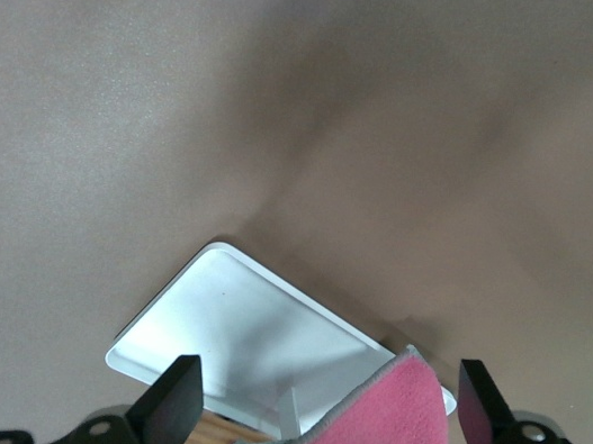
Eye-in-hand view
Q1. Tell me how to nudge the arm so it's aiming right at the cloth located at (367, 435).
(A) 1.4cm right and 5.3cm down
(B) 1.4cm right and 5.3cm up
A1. (A)

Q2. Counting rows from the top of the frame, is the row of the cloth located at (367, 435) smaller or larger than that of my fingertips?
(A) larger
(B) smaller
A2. (A)

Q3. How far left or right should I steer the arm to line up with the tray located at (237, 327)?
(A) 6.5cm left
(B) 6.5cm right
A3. (A)

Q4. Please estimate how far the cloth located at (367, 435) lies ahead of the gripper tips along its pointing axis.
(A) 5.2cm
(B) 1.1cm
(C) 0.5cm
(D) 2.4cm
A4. (A)

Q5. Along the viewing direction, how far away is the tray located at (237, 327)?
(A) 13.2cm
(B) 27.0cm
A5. (B)

